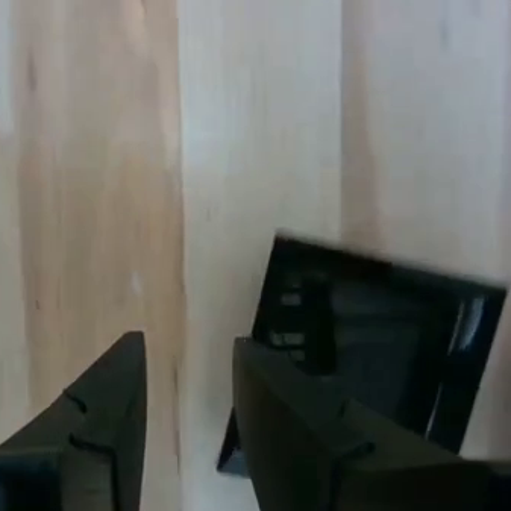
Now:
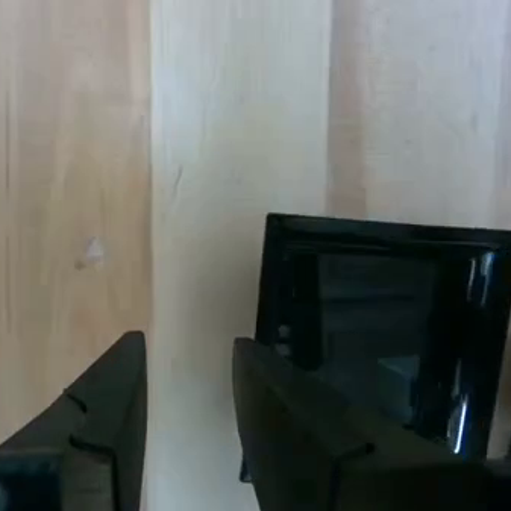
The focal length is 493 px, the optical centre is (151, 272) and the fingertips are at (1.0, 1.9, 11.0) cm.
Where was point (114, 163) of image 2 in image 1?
[150, 208]
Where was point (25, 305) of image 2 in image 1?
[73, 336]
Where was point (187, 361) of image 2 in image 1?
[217, 381]
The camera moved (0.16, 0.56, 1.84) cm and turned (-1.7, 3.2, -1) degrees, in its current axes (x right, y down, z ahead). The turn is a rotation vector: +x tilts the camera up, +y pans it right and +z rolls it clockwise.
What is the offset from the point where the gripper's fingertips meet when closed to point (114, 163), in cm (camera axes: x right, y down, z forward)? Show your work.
Same point in image 1: (150, 208)
Lens distortion: small
Corrected for the turn = (150, 208) rotated by (1.7, -3.2, 1) degrees = (124, 193)
Disparity in y = 193 − 163 = 30 px
Pixels from centre = 193 − 272 = -79 px
Depth = (focal length × move down − pixels from centre × move ahead) ÷ disparity = (493 × 0.56 − (-79) × 1.84) ÷ 30 = (276.08 − (-145.36)) ÷ 30 = 421.44 ÷ 30 = 14.0 cm
Right of the camera = (x − centre x) × depth ÷ focal length = (114 − 151) × 14.0 ÷ 493 = -1.1 cm
Down from the camera = (y − centre y) × depth ÷ focal length = (163 − 272) × 14.0 ÷ 493 = -3.1 cm
From the fingertips = (right, down, depth) − fingertips = (-1.1, -3.1, 14.0) − (1.0, 1.9, 11.0) = (-2.1, -5.0, 3.0) cm
Between the fingers? no
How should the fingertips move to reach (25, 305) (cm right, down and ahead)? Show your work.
Same point in image 1: (73, 336)
Lens distortion: small
Corrected for the turn = (73, 336) rotated by (1.7, -3.2, 1) degrees = (44, 320)
Disparity in x = 44 − 25 = 19 px
Pixels from centre = 44 − 151 = -107 px
Depth = (focal length × move right − pixels from centre × move ahead) ÷ disparity = (493 × 0.16 − (-107) × 1.84) ÷ 19 = (78.88 − (-196.88)) ÷ 19 = 275.76 ÷ 19 = 14.5 cm
Right of the camera = (x − centre x) × depth ÷ focal length = (25 − 151) × 14.5 ÷ 493 = -3.7 cm
Down from the camera = (y − centre y) × depth ÷ focal length = (305 − 272) × 14.5 ÷ 493 = 1.0 cm
From the fingertips = (right, down, depth) − fingertips = (-3.7, 1.0, 14.5) − (1.0, 1.9, 11.0) = (-4.7, -0.9, 3.5) cm
Between the fingers? no
